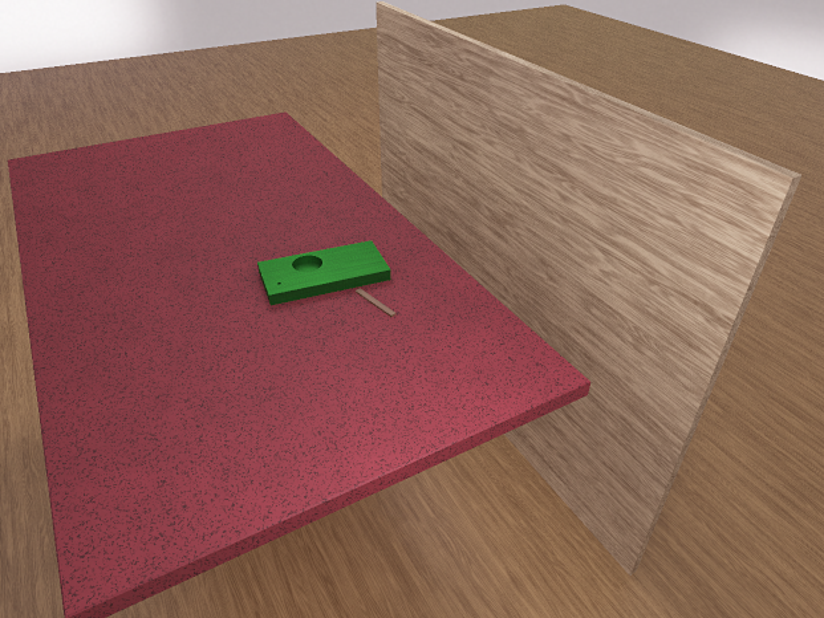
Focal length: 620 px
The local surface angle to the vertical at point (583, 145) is 0°.
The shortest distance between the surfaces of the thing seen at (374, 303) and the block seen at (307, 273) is 1 centimeter.
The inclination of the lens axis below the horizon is 37°.
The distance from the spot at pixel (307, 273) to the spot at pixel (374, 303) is 13 centimeters.
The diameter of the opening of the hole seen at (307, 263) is 5 centimeters.
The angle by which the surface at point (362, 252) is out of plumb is 90°.
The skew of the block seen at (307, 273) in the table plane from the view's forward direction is 69°.
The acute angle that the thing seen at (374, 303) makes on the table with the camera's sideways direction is 48°.
